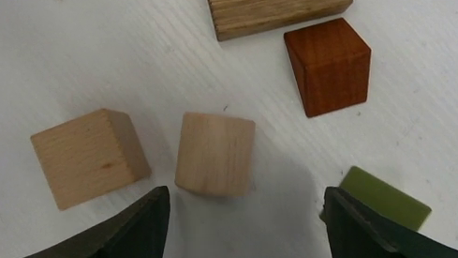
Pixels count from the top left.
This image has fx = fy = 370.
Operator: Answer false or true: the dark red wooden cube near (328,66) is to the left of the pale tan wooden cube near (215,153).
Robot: False.
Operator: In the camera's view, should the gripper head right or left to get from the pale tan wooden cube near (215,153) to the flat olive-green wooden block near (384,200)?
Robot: Right.
